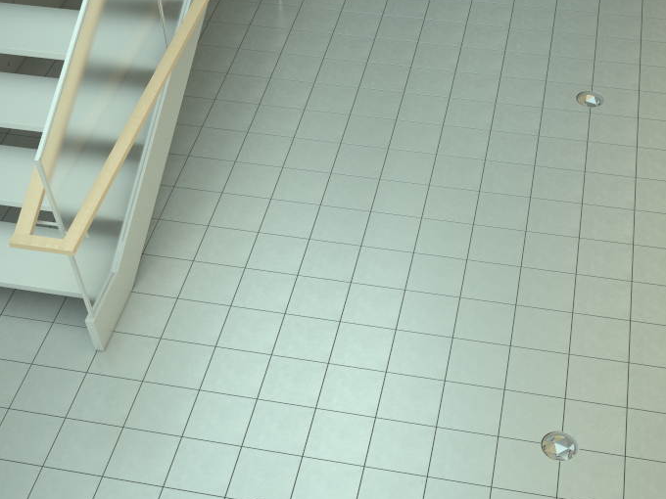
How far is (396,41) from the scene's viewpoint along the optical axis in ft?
23.2

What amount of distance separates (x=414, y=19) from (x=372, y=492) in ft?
14.3

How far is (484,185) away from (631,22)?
2271 millimetres

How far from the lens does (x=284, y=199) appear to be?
572 cm

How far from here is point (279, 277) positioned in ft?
17.0

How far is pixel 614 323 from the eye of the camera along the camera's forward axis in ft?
16.0

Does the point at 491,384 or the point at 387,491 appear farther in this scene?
the point at 491,384

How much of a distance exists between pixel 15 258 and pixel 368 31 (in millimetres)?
3386

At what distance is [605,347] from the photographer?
472 centimetres

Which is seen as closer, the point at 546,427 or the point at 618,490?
the point at 618,490

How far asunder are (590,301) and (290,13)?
362cm

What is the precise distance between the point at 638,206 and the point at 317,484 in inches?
114

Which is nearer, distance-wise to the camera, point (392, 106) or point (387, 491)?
point (387, 491)

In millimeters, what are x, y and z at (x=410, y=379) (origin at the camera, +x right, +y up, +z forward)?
(423, -672, 4560)

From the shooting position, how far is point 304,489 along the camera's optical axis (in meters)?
4.01

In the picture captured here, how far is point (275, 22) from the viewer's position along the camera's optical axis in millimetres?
7304

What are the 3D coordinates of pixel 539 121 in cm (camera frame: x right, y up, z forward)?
(140, 81, 631)

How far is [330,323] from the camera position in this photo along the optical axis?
4885mm

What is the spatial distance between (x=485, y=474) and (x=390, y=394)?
70 cm

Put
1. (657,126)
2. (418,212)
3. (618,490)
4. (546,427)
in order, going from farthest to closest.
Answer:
1. (657,126)
2. (418,212)
3. (546,427)
4. (618,490)

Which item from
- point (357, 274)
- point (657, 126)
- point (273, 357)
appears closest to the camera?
point (273, 357)

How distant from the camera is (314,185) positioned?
5.82 meters

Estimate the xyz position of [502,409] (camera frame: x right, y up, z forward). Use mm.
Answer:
(901, -808, 4396)
